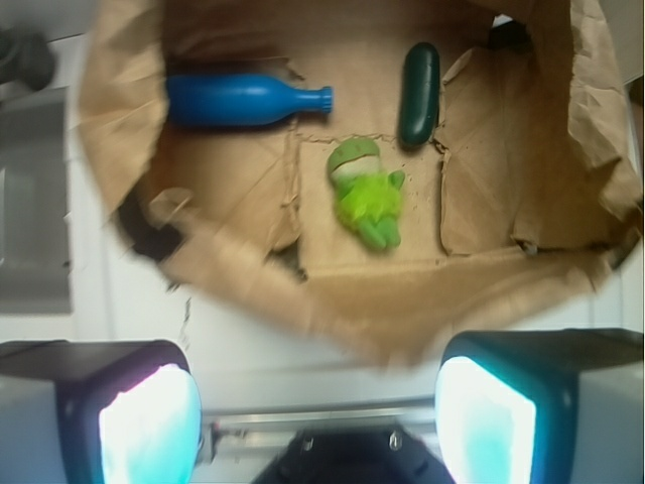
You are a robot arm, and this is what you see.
For pixel (608, 138) versus pixel (448, 228), the deeper object is pixel (448, 228).
As far as I can tell, pixel (609, 135) is 14 centimeters from the camera.
The depth at pixel (201, 309) is 24 centimeters.
The picture puts pixel (204, 459) at a depth of 23 centimeters.
The camera is separated from pixel (423, 152) by 24 centimeters.
